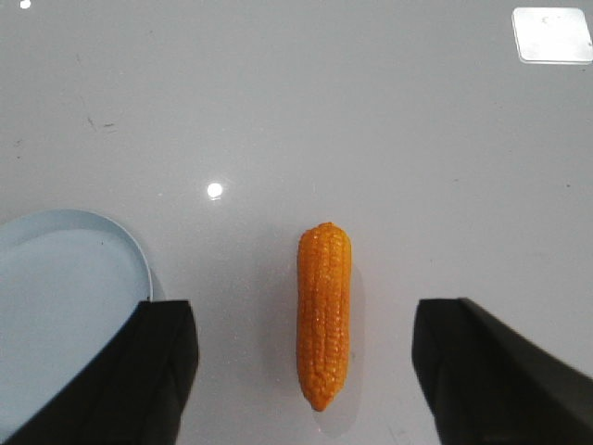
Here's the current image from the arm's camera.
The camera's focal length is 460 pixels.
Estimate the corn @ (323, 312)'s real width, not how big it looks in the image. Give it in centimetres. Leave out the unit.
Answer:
3.8
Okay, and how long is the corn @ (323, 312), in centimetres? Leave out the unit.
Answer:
13.8
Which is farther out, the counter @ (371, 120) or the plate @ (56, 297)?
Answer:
counter
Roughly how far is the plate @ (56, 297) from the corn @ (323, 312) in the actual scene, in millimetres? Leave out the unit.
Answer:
232
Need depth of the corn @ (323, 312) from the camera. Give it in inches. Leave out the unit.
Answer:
13.1
